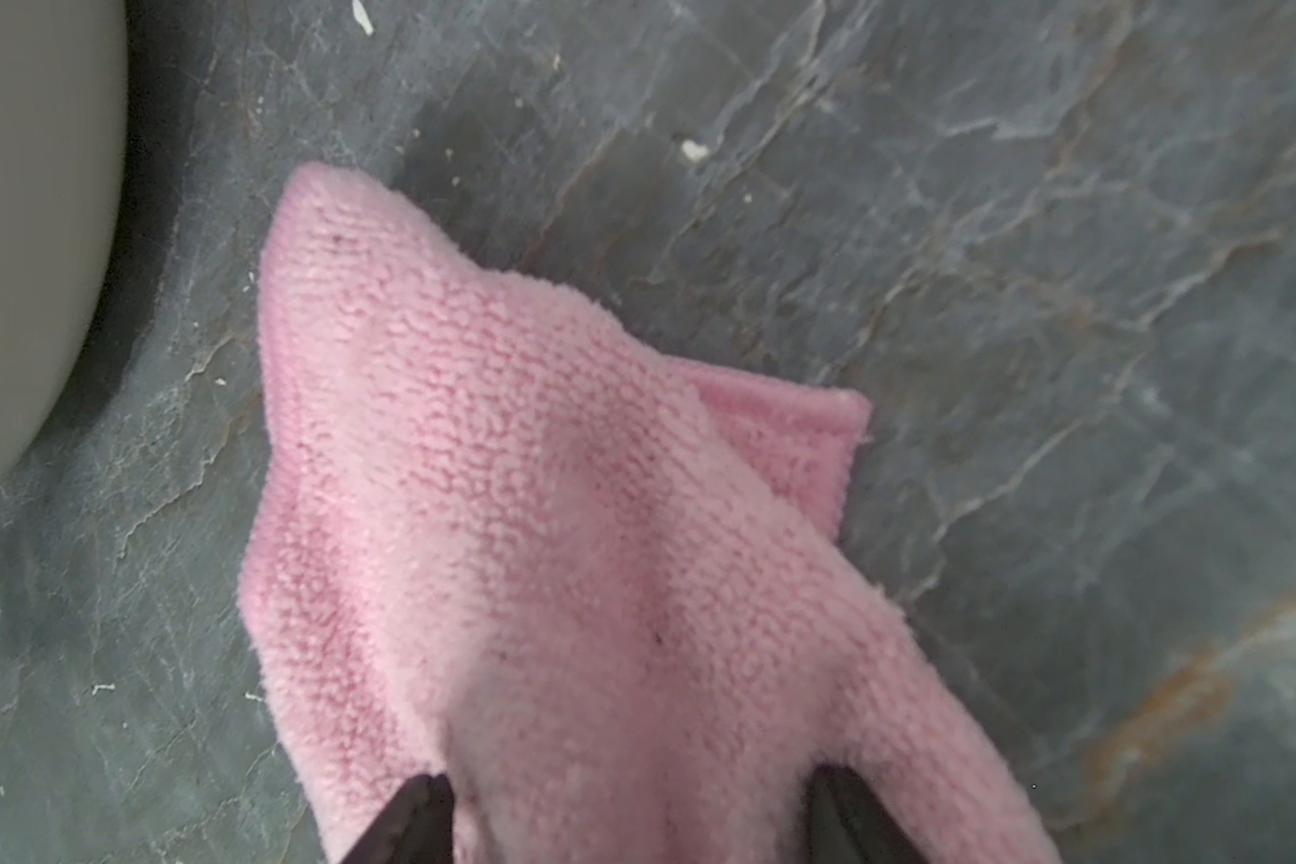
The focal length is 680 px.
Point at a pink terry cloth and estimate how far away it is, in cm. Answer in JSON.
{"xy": [553, 599], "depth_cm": 9.2}
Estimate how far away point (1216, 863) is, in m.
0.082
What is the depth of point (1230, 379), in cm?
7.8
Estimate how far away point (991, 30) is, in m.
0.087
